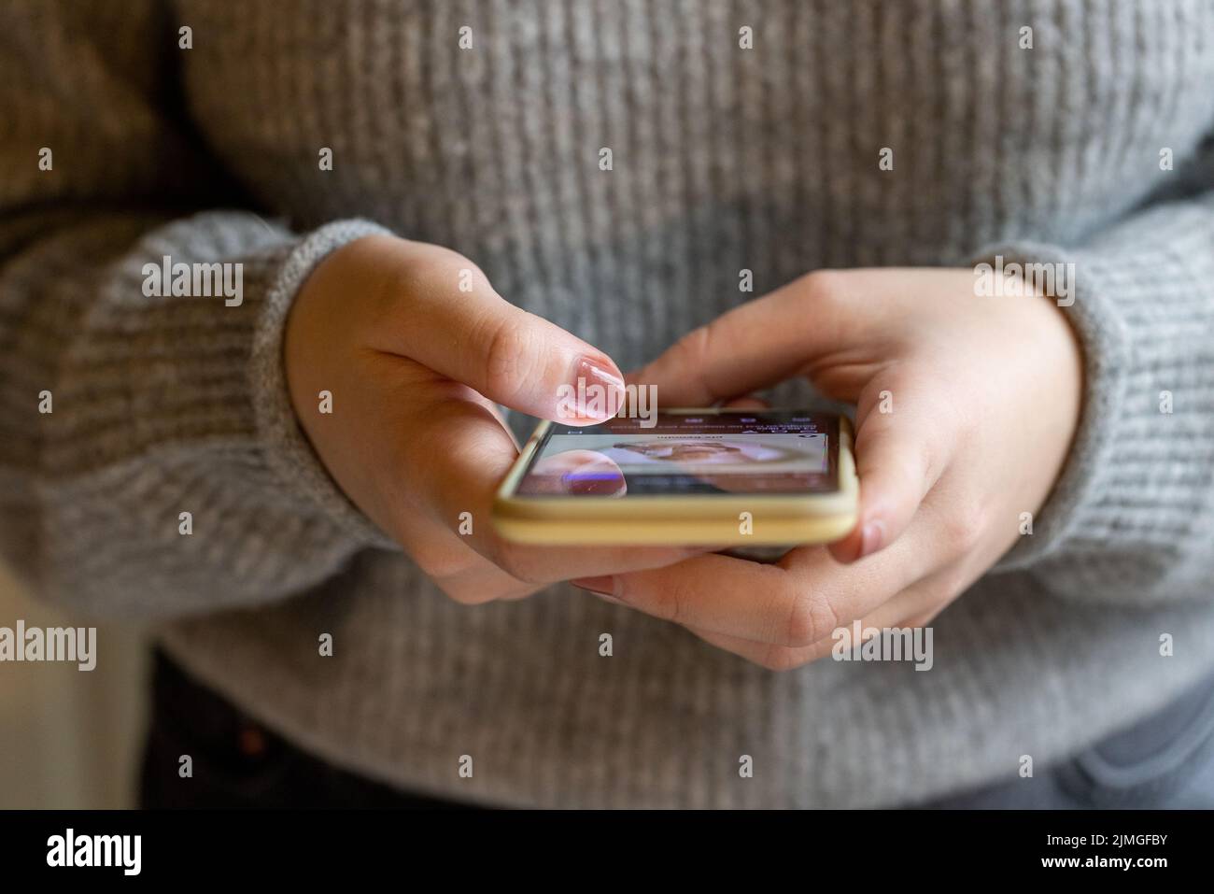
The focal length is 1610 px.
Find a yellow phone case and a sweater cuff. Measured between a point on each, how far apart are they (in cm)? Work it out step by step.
Yellow phone case: at (679, 512), depth ≈ 32.6 cm
Sweater cuff: at (1101, 404), depth ≈ 41.3 cm
Offset across the image ≈ 11.5 cm
Depth offset = 41.3 − 32.6 = 8.7 cm
Distance = √(offset across the image² + depth offset²) = √(11.5² + 8.7²) = 14.4 cm
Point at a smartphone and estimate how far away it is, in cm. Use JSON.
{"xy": [686, 478], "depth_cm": 34.4}
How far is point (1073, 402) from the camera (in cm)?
41.5
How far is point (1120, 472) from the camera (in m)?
0.426
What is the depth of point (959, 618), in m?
0.485
